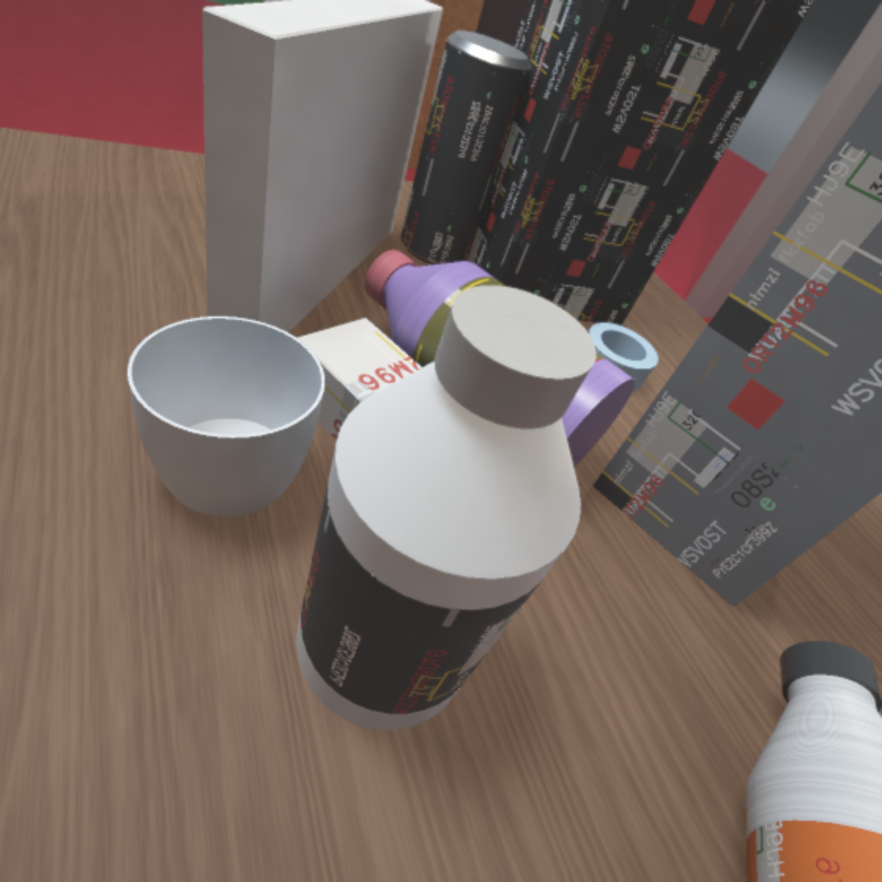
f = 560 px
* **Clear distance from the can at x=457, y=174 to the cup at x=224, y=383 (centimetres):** 20.0 cm
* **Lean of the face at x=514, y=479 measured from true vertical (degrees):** 34°
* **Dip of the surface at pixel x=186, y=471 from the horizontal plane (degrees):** 85°
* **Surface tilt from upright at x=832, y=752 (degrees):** 41°
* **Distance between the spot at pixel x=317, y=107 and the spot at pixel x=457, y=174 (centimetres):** 14.4 cm
